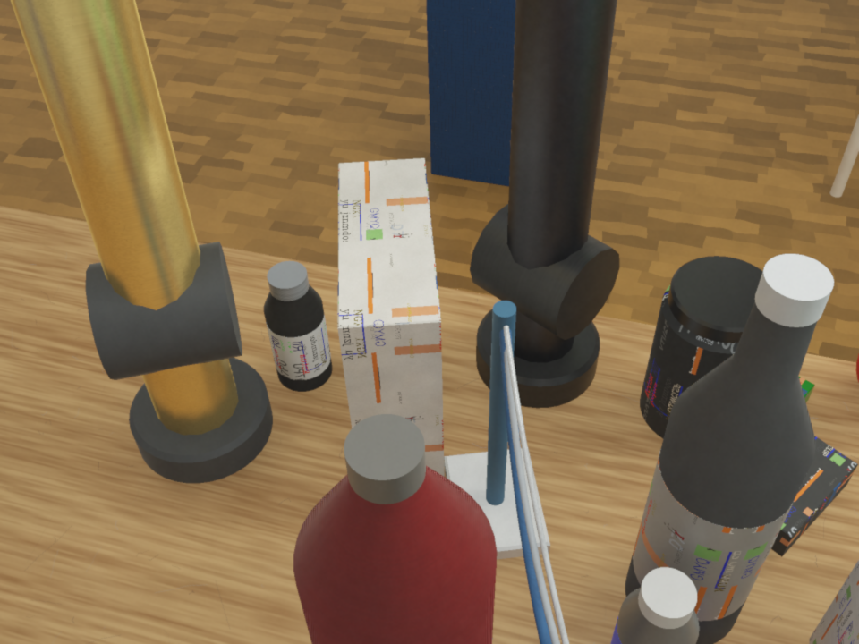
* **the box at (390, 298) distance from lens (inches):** 22.0
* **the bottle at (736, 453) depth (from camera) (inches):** 18.4
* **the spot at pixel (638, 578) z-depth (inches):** 23.5
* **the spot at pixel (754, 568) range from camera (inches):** 21.4
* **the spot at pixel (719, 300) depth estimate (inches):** 25.0
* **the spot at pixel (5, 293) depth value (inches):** 33.5
